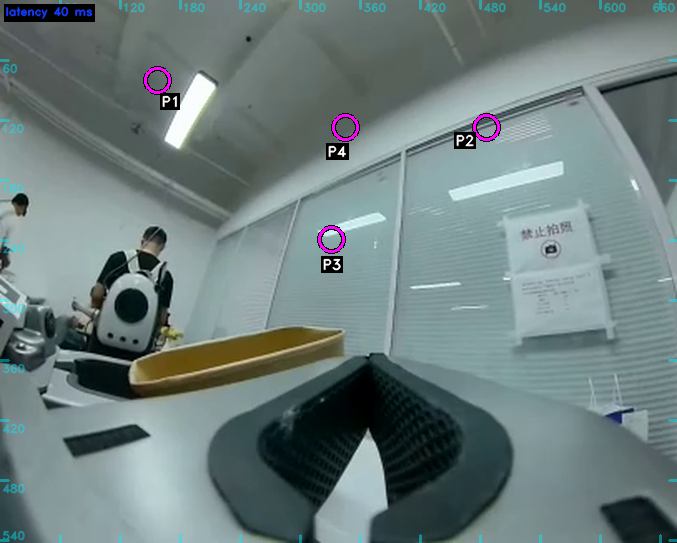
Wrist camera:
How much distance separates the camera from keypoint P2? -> I'd estimate 1.02m.
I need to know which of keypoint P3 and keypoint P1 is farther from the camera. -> Looks like keypoint P1.
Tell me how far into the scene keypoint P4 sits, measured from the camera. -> 2.07m from the camera.
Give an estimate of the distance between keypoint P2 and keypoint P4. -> They're about 1.40m apart.
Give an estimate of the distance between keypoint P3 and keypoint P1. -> Straight line: 3.19m.
